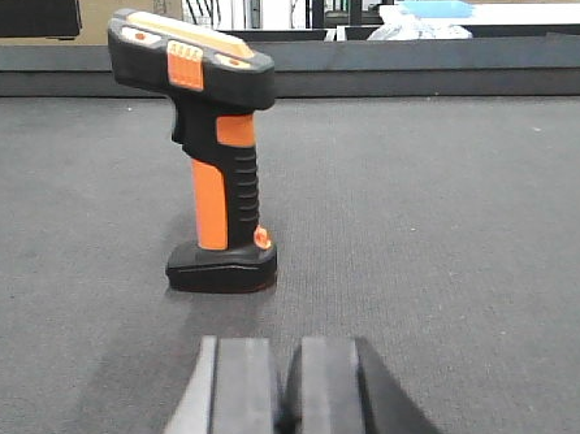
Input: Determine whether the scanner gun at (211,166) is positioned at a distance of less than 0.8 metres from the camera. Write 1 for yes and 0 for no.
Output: 1
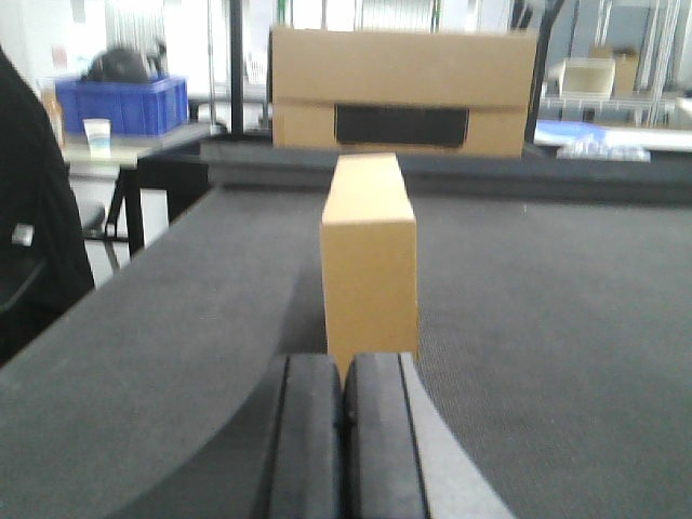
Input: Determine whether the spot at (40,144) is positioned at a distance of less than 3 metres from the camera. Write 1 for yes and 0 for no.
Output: 1
